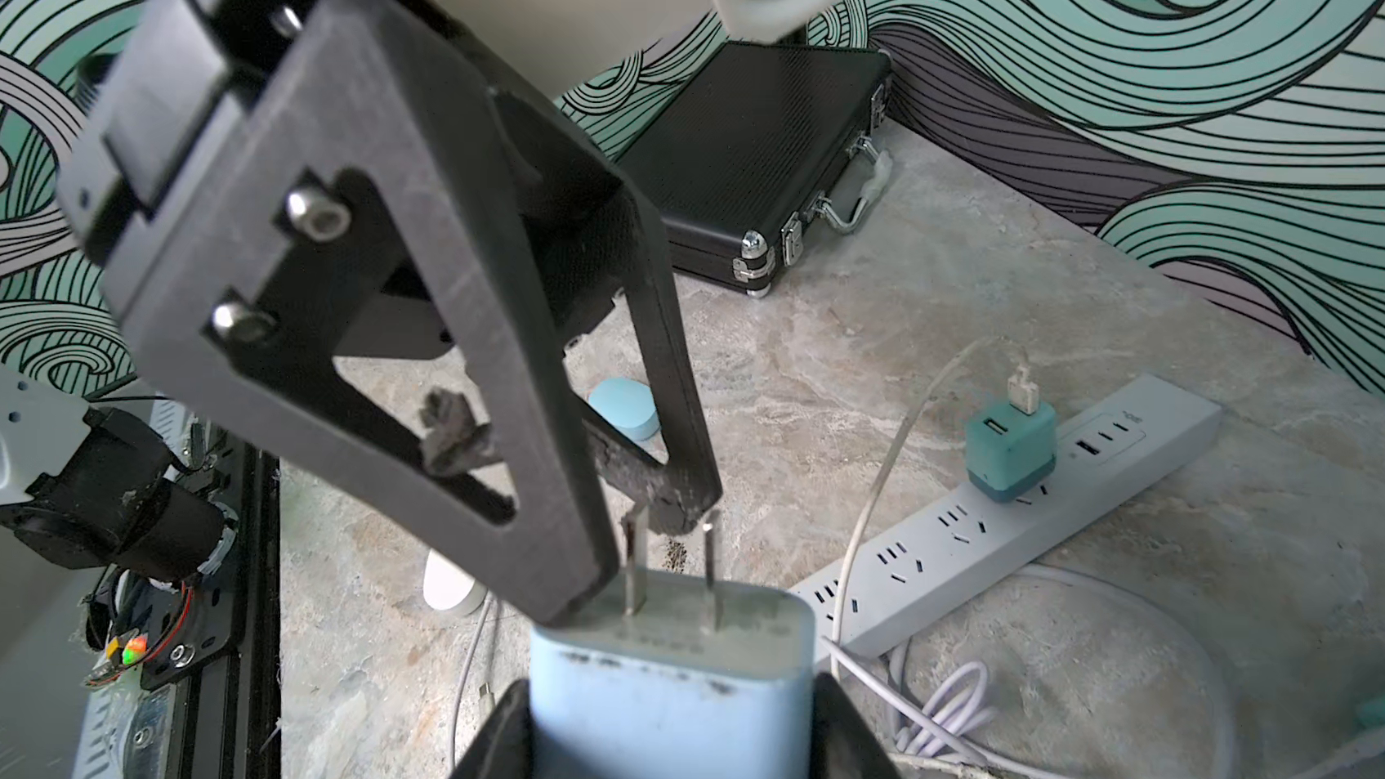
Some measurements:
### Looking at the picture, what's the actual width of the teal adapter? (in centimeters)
4.9

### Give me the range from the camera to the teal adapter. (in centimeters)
29.7

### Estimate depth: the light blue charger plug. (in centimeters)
7.6

